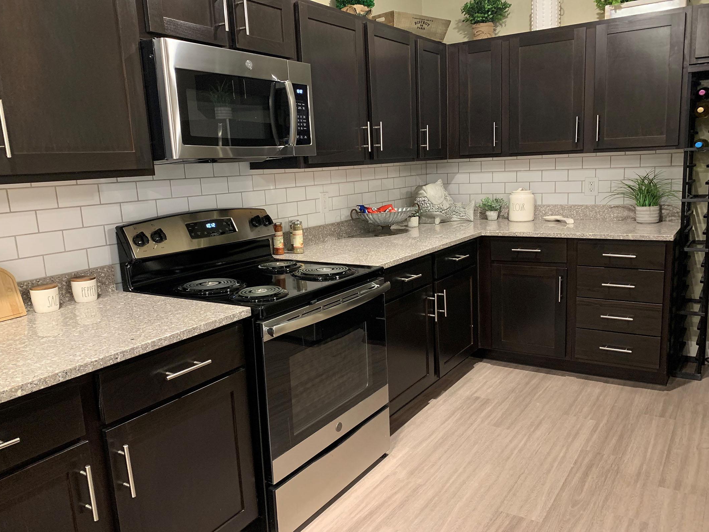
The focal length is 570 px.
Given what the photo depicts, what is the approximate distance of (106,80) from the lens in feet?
6.03

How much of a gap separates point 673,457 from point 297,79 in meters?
2.37

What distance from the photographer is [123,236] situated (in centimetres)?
220

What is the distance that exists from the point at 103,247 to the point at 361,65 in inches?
64.6

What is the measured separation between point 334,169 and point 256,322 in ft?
5.78

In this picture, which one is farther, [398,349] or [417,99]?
[417,99]

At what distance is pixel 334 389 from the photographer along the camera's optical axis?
2249mm

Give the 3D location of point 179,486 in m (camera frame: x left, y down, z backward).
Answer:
(0.52, 0.66, -1.70)

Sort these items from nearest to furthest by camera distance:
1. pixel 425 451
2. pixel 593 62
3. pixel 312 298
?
pixel 312 298 < pixel 425 451 < pixel 593 62

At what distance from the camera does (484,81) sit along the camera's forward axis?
3.84m

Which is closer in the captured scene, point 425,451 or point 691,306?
point 425,451

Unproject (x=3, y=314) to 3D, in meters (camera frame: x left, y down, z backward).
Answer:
(1.14, 0.16, -1.85)

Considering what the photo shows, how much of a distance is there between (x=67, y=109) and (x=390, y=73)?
1998 millimetres

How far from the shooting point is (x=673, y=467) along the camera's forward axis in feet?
8.14

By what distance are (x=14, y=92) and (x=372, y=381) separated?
1.70 metres

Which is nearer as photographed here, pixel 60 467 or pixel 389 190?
pixel 60 467

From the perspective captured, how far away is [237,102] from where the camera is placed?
2240mm

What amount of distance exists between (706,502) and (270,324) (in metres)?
1.82

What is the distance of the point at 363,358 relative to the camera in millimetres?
2423

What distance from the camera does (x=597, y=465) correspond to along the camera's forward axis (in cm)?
254

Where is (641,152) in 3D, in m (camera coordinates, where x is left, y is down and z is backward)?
(-1.82, -0.72, -3.66)

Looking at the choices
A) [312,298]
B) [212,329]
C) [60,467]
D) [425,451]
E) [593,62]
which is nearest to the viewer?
[60,467]

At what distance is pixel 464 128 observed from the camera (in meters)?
3.96
